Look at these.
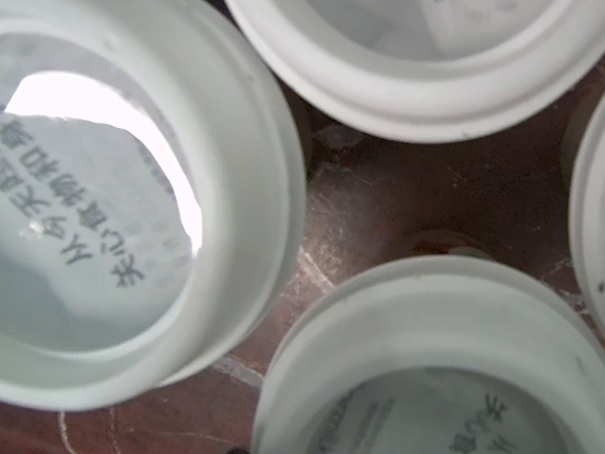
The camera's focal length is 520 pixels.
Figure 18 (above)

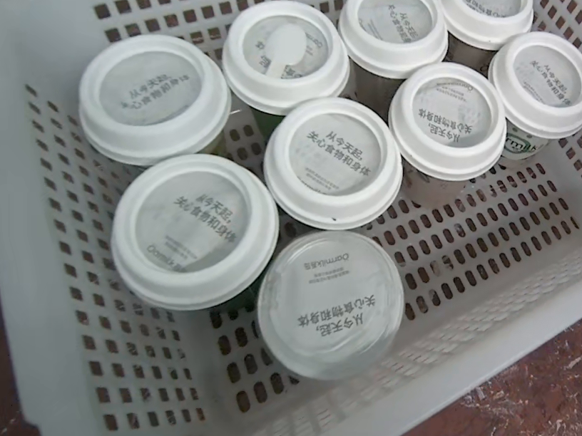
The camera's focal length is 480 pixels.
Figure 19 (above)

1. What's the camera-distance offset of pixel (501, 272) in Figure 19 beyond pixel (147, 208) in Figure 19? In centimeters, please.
Looks like 5.1 centimetres.
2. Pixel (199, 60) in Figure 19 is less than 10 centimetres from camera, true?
No
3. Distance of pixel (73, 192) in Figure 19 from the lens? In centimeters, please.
27.3 centimetres.
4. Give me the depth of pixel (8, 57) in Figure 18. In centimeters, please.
Around 9.3 centimetres.
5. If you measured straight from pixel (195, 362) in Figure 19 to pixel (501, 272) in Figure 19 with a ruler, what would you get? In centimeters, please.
About 19.4 centimetres apart.
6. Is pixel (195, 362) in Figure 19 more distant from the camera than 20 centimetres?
Yes
